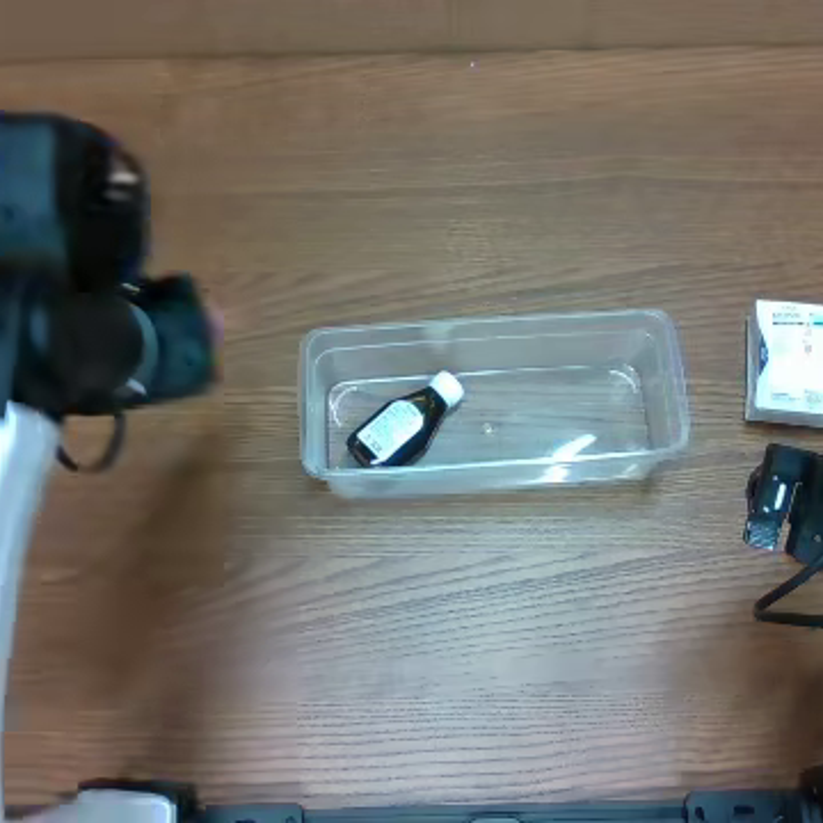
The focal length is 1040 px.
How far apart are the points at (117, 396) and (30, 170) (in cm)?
15.7
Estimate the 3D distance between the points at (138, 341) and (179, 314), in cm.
3.6
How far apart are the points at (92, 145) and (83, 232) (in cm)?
4.4
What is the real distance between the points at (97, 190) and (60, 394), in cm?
14.0
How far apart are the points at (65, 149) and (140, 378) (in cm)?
14.2
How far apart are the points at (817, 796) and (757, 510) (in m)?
0.212
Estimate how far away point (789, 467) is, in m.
0.653
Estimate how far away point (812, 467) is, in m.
0.633
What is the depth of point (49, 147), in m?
0.480
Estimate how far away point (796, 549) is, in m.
0.636
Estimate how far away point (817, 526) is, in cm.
63.6
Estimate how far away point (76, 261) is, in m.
0.522
